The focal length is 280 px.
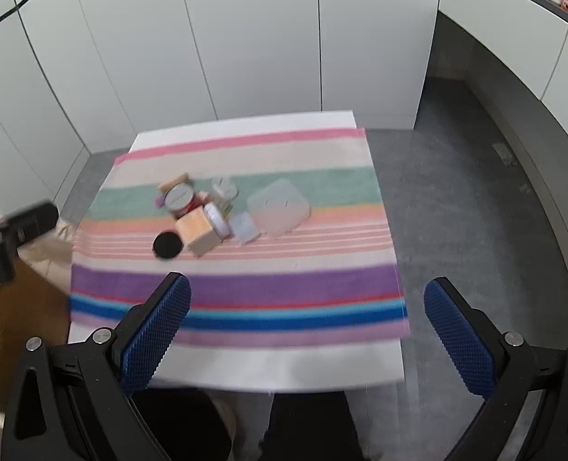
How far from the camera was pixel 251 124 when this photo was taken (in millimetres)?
589

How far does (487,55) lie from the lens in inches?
41.54

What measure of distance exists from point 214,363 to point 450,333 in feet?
1.108

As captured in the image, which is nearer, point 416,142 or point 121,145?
point 416,142

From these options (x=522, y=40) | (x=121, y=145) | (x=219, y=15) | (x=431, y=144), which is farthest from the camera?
(x=121, y=145)

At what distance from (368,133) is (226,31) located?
0.758 meters

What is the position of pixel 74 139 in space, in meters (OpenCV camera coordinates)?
(-1.207, -0.462, 1.212)

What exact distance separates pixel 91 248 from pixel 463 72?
2049 millimetres

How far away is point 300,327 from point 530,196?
3.984 ft

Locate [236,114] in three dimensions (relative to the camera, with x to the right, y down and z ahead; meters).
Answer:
(-0.216, -0.504, 1.154)

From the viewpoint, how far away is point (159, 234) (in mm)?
457

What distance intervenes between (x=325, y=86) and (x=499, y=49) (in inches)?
27.81

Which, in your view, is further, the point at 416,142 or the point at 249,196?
the point at 416,142

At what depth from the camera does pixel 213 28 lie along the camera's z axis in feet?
2.618

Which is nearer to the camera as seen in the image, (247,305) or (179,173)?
(247,305)

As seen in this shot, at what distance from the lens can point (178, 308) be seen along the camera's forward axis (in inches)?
4.20

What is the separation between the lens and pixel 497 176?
0.969 metres

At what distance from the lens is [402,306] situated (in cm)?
35.7

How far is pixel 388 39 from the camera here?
2.608ft

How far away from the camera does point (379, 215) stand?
0.437 metres

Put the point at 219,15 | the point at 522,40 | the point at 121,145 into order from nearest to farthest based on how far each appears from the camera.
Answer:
the point at 522,40, the point at 219,15, the point at 121,145

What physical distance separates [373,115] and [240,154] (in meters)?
0.832

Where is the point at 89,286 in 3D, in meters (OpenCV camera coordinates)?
(-0.355, 0.113, 0.417)
